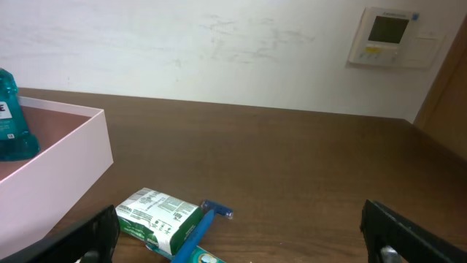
Which way must the bottle move to reach the green-and-white box near column 159, row 218, left or right?
A: left
B: right
=> B
If the green-and-white box near column 159, row 218 is your reference, is the bottle up or down in this image?
A: up
B: down
=> A
